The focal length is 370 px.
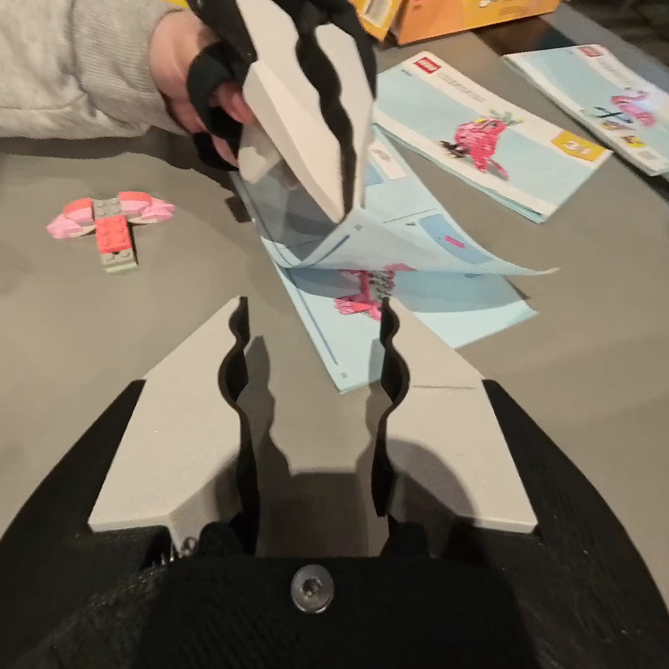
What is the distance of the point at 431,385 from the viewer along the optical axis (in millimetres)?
92

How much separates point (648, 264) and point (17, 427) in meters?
0.364

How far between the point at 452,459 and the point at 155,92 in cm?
26.2

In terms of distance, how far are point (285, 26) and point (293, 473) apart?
7.34 inches

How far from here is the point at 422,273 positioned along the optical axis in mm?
223

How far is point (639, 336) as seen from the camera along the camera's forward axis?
21.7cm

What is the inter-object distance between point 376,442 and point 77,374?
5.62 inches

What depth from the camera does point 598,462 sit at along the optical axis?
0.575 feet

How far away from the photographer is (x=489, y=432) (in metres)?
0.080

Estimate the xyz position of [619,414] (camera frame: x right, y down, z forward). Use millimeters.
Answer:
(141, 40, 190)

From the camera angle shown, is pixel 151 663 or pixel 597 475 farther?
pixel 597 475

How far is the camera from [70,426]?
154 millimetres

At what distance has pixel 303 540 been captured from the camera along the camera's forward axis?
0.473 feet

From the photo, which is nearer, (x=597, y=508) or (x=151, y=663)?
(x=151, y=663)

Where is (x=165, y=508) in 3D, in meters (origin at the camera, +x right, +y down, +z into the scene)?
(-0.030, 0.030, 0.063)

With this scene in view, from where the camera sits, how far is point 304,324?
0.641 ft

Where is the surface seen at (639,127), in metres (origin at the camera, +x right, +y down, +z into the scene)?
(0.267, -0.182, 0.339)

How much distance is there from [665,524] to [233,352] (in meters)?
0.196

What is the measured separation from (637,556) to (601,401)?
0.520ft

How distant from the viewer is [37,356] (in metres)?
0.169

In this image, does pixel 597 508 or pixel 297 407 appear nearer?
pixel 597 508

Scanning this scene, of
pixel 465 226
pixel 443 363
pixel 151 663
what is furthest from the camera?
pixel 465 226

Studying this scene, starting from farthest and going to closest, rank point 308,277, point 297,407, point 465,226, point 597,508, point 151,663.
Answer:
point 465,226 > point 308,277 > point 297,407 > point 597,508 > point 151,663
